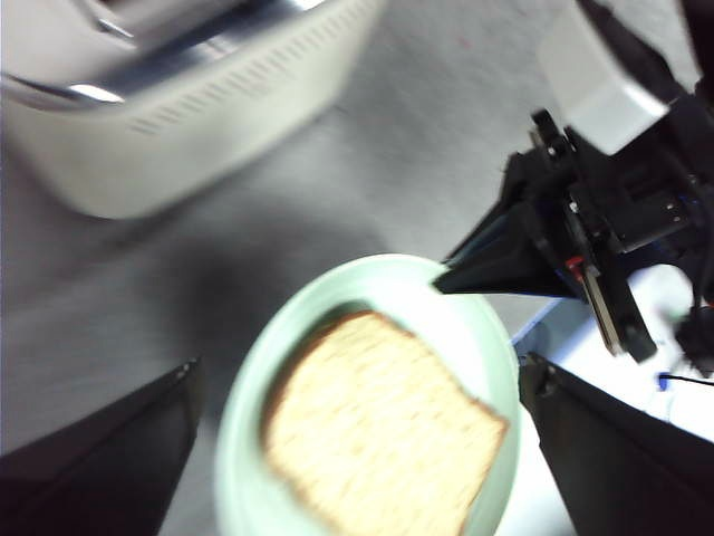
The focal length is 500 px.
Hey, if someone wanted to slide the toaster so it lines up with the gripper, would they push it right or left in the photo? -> right
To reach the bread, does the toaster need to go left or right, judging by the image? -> right
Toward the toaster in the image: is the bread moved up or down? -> up
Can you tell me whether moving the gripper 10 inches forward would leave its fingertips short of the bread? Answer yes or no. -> no
